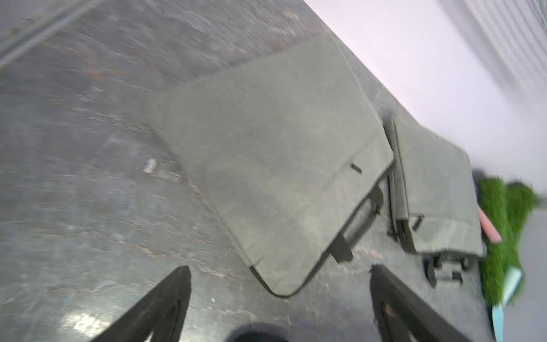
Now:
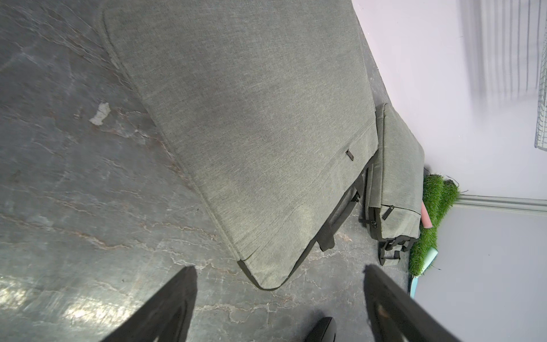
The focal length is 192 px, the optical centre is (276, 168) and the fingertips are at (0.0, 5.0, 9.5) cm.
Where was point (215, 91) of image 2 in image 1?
[219, 137]
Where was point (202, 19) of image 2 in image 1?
[207, 93]
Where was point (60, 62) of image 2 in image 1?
[129, 139]
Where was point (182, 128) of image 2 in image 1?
[198, 166]
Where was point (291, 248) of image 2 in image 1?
[301, 258]
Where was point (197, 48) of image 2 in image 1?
[205, 111]
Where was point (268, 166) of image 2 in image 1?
[267, 186]
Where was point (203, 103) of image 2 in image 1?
[211, 146]
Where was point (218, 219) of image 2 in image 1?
[229, 231]
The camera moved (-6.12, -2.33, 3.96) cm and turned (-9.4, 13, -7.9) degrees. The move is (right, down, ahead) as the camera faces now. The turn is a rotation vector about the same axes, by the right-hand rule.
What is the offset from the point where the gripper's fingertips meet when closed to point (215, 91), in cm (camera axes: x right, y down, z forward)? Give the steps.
Match in image 1: (219, 137)
Lens distortion: small
Without the rotation = (219, 137) rotated by (9.4, -13, 7.9) degrees = (171, 86)
Parallax in x = 171 - 215 = -44 px
Pixels from centre = 171 - 276 = -105 px
Depth = (focal length · move right - pixels from centre · move ahead) / parallax = (192 · (-6.12) - (-105) · 3.96) / (-44) = (-1175.04 - (-415.8)) / (-44) = -759.24 / (-44) = 17.3 cm
Right of the camera ≈ -5.5 cm
Down from the camera ≈ -6.5 cm
From the fingertips = (right, down, depth) - fingertips = (-5.5, -6.5, 17.3) - (0.0, 5.0, 9.5) = (-5.5, -11.5, 7.8) cm
Between the fingers? no
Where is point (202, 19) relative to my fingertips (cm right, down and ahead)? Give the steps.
Match in image 1: (207, 93)
Lens distortion: small
Without the rotation = (207, 93) rotated by (9.4, -13, 7.9) degrees = (159, 27)
Parallax in x = 159 - 202 = -43 px
Pixels from centre = 159 - 276 = -117 px
Depth = (focal length · move right - pixels from centre · move ahead) / parallax = (192 · (-6.12) - (-117) · 3.96) / (-43) = (-1175.04 - (-463.32)) / (-43) = -711.72 / (-43) = 16.6 cm
Right of the camera ≈ -6.5 cm
Down from the camera ≈ -12.1 cm
From the fingertips = (right, down, depth) - fingertips = (-6.5, -12.1, 16.6) - (0.0, 5.0, 9.5) = (-6.5, -17.1, 7.1) cm
Between the fingers? no
